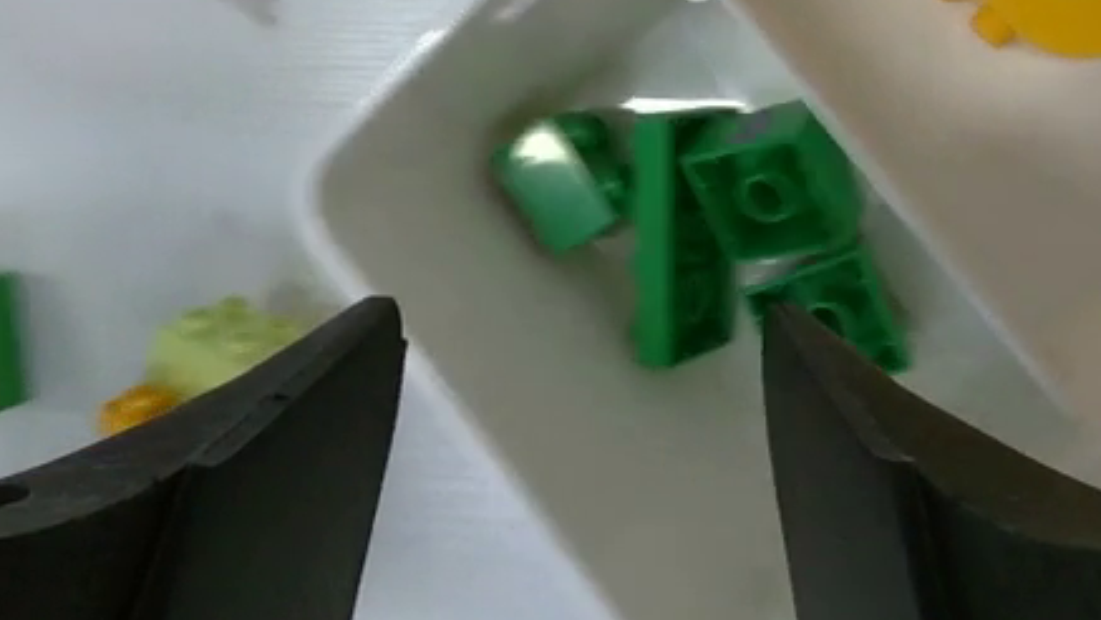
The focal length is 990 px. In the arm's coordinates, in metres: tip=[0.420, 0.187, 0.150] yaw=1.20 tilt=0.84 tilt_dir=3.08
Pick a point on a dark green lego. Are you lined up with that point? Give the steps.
Dark green lego: at (772, 177)
Where the gripper would land if it went straight down: (724, 246)
Offset right in the image: about 0.011 m
Offset up in the image: about 0.017 m
Image right, in the arm's axes = (cos(yaw), sin(yaw)) = (cos(1.20), sin(1.20)) = (0.362, 0.932)
Image up, in the arm's axes = (-sin(yaw), cos(yaw)) = (-0.932, 0.362)
Move = offset right * image right + offset up * image up = 0.011 * (0.362, 0.932) + 0.017 * (-0.932, 0.362) = (-0.012, 0.016) m
Goal = tip + move = (0.420, 0.187) + (-0.012, 0.016) = (0.408, 0.203) m
Length of the move = sqrt((-0.012)^2 + 0.016^2) = 0.02000 m
Lined up (within 0.02 m)? 0.02000 >= 0.02, so no
